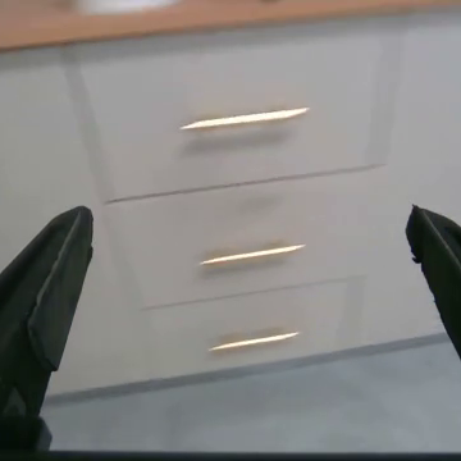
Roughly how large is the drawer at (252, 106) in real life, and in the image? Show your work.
Real span ≈ 36.1 cm
Edges: (95, 122), (376, 95)
Apparent span = √((376 − 95)² + (122 − 95)²) = 282 px
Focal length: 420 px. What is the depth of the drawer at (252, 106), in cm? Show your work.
Distance = focal length × real span ÷ apparent span = 420 × 36.1 ÷ 282 = 53.8 cm
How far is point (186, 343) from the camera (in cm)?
78.5
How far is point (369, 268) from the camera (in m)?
0.725
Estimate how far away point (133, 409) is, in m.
0.903
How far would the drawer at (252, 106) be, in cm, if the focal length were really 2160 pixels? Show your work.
Distance = focal length × real span ÷ apparent span = 2160 × 36.1 ÷ 282 = 276.5 cm
